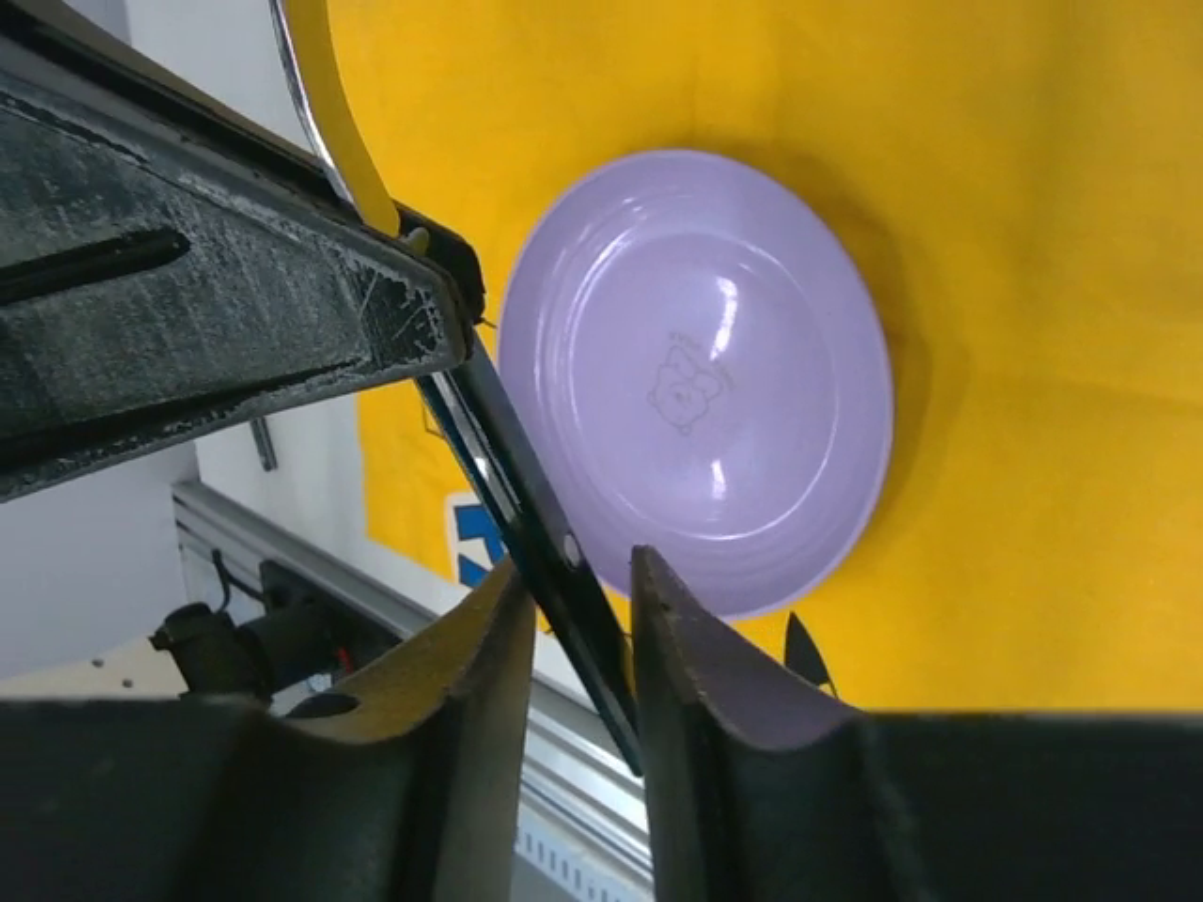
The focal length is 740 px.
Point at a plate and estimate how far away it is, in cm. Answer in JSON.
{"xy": [696, 376], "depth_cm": 32.6}
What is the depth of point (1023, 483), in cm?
25.3
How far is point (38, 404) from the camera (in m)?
0.098
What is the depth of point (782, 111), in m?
0.275
